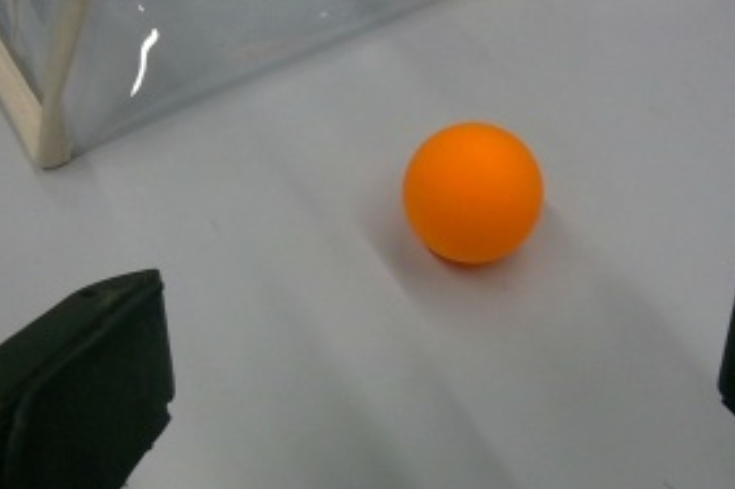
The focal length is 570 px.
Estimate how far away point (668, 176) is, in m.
0.19
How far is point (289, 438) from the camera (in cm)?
14.6
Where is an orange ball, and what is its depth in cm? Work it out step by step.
Position in the image: (472, 189)
Edges: (404, 193), (542, 193)
Apparent size = 542 − 404 = 138 px
Physical size ≈ 3.8 cm
Depth = focal length × physical size / apparent size = 570 × 3.8 / 138 = 15.7 cm
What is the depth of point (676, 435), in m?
0.15
